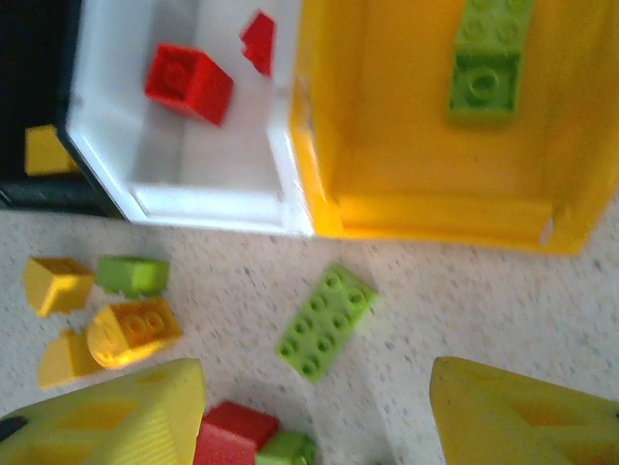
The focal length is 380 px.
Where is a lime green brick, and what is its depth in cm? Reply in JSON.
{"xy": [321, 329], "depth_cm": 21.2}
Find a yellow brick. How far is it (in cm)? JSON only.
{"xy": [56, 283], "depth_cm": 25.1}
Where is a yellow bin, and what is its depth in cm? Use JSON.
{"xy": [390, 170], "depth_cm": 21.4}
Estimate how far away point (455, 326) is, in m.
0.20
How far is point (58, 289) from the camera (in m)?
0.25
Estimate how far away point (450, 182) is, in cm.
20.4
